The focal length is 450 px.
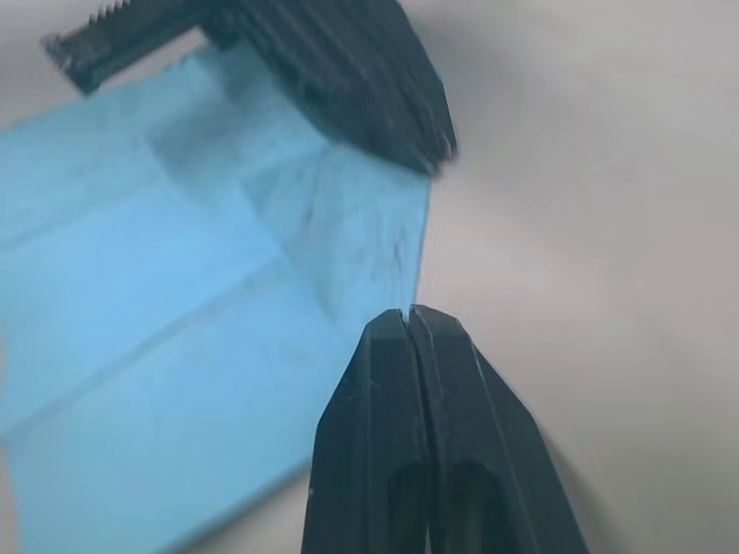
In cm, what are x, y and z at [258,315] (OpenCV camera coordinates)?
(-2.7, 1.0, 11.0)

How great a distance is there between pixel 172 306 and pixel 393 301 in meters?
0.055

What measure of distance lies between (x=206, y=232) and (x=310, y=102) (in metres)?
0.045

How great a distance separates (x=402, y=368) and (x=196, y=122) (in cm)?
11.3

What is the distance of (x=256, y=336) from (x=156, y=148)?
0.075 meters

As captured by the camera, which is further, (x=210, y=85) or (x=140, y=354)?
(x=210, y=85)

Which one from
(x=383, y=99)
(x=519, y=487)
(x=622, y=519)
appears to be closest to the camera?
(x=519, y=487)

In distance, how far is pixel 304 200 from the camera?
12.4 centimetres

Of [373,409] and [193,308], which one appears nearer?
[373,409]

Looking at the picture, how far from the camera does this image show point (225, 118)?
14.2 centimetres

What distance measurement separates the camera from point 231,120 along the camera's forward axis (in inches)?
5.56

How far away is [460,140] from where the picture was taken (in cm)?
13.1

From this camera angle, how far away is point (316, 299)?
0.362ft

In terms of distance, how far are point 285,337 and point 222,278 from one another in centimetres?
2.5

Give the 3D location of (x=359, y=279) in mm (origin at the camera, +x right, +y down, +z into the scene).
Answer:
(-2, 2, 111)

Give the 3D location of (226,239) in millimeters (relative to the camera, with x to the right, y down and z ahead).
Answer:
(-38, -9, 122)

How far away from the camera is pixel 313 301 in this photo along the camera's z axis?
0.362ft

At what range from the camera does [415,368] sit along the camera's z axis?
0.232ft

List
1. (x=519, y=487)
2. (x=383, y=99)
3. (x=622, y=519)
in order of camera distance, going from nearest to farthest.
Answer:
(x=519, y=487), (x=622, y=519), (x=383, y=99)

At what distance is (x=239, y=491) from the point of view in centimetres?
8.7

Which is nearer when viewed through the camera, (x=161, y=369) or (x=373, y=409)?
(x=373, y=409)

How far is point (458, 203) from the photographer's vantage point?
0.395ft
